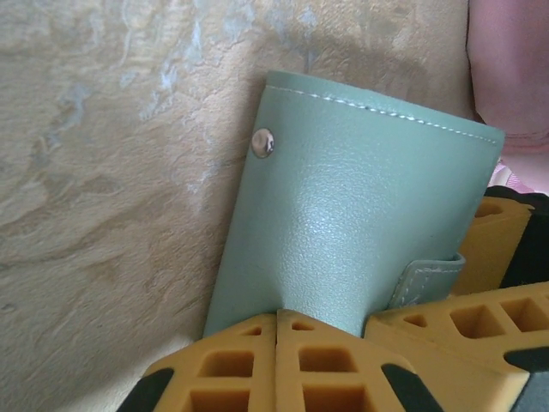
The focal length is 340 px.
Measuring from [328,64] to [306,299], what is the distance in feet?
0.209

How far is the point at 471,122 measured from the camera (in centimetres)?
8.9

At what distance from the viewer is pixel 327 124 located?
7.4cm

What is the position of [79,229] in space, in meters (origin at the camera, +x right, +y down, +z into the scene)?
(-0.037, 0.005, 0.064)

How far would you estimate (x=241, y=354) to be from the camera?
72mm

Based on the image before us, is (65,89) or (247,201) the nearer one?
(65,89)

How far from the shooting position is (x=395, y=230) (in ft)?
0.299

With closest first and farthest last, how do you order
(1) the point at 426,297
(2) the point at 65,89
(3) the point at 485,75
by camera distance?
1. (2) the point at 65,89
2. (1) the point at 426,297
3. (3) the point at 485,75

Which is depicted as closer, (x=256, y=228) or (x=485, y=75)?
(x=256, y=228)

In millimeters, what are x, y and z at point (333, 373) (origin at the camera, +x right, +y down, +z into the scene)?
(11, 31, 61)

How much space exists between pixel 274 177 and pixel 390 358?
45 mm

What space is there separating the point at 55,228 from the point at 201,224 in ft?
0.103

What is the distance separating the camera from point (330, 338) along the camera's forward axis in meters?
0.074

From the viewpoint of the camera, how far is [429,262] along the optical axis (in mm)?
100

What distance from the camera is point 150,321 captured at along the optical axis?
0.084 m

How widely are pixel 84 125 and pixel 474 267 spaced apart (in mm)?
135

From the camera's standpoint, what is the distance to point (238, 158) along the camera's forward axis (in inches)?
3.27
